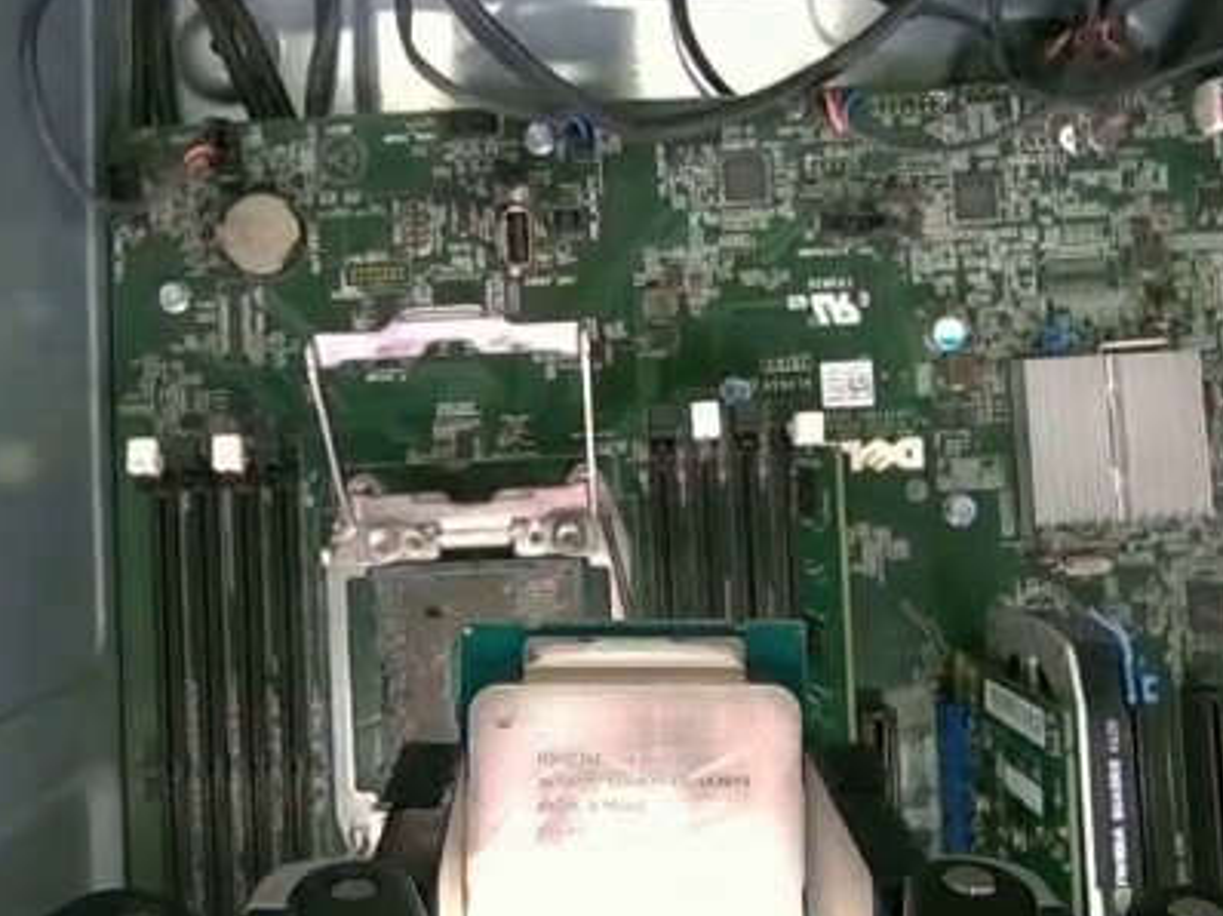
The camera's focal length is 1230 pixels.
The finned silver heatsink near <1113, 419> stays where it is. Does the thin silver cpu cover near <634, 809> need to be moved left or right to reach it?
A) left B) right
B) right

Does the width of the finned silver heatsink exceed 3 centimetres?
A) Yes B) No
A) Yes

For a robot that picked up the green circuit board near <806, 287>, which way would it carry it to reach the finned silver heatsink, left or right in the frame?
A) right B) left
A) right

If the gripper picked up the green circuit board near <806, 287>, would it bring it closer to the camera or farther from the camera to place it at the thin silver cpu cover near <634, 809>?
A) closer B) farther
A) closer

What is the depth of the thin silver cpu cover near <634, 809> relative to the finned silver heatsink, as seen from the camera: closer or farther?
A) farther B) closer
B) closer

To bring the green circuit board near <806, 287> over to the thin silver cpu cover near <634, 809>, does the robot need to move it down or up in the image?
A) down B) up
A) down

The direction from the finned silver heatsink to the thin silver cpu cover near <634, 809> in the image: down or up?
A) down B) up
A) down

